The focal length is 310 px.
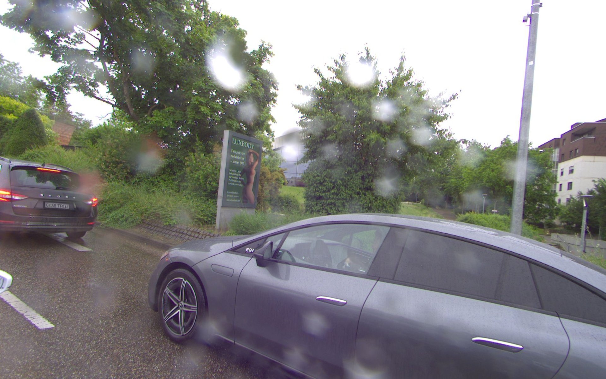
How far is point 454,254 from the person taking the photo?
2035 mm

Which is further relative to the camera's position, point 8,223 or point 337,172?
point 337,172

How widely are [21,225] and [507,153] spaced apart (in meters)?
44.4

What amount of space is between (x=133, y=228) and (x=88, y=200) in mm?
2681

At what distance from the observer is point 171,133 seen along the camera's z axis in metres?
11.1

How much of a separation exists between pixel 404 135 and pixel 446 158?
6.27 ft

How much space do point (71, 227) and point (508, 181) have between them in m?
41.2

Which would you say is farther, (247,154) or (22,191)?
(247,154)

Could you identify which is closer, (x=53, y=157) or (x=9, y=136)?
(x=53, y=157)

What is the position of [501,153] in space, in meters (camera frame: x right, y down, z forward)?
(24.49, -5.36, 38.66)

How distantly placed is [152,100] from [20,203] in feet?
24.3

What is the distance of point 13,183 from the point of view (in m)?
5.22

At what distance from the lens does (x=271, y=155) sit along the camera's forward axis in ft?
80.8

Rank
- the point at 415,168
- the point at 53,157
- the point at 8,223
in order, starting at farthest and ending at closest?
the point at 53,157
the point at 415,168
the point at 8,223

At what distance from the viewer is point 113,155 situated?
37.3 feet

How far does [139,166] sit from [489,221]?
1102 inches

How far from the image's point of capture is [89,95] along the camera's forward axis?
574 inches

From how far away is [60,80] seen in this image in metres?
13.6

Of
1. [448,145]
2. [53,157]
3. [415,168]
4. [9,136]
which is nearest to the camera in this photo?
[448,145]

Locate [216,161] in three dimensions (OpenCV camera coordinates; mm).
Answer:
(-2912, -1164, 10310)

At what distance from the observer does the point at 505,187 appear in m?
37.8

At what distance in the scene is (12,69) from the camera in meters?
43.1

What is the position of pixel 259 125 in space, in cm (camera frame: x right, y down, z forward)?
(-206, -323, 1448)
